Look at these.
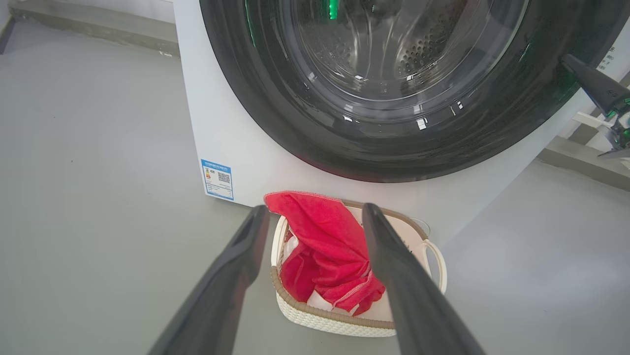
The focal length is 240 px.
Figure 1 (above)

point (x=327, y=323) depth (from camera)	13.9 inches
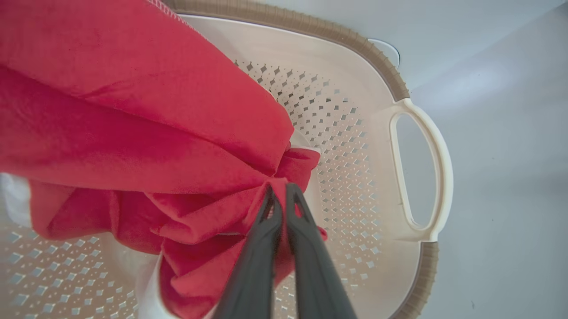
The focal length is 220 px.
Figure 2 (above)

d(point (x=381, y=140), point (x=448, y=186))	2.4 inches
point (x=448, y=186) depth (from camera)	5.5 inches
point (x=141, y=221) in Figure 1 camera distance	21.1 inches
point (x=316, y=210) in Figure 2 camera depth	10.3 inches
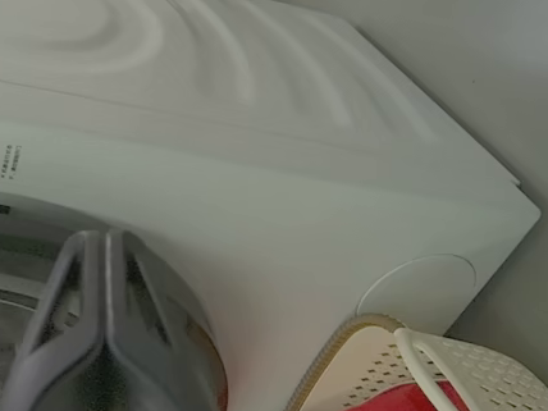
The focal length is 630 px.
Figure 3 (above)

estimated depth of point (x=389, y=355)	24.5 inches
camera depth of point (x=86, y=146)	16.5 inches
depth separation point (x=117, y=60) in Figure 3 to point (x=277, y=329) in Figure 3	3.2 inches
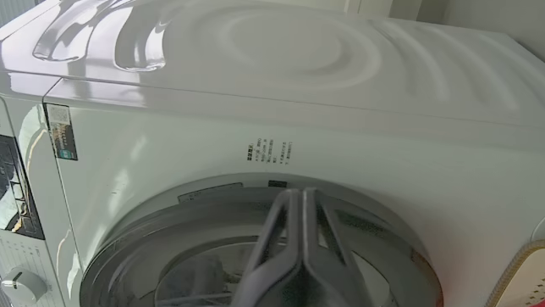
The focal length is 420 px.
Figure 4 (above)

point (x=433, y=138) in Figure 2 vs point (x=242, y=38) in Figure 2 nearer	Point (x=433, y=138) in Figure 2
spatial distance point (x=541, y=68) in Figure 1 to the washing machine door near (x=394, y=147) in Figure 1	7.8 inches
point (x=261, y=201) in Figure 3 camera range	19.5 inches
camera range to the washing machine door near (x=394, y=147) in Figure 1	14.9 inches
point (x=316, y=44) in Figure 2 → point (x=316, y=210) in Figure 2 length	7.1 inches
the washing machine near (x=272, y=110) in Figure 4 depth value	17.4 inches
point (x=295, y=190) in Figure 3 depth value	19.5 inches
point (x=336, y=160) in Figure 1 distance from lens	16.0 inches
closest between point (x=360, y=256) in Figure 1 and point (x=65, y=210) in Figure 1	Point (x=360, y=256) in Figure 1
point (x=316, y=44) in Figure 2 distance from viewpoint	6.7 inches
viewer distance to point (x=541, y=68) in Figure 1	10.6 inches
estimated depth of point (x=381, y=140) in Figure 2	7.3 inches
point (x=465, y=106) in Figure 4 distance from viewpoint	19.3 inches
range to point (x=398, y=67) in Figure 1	14.6 inches
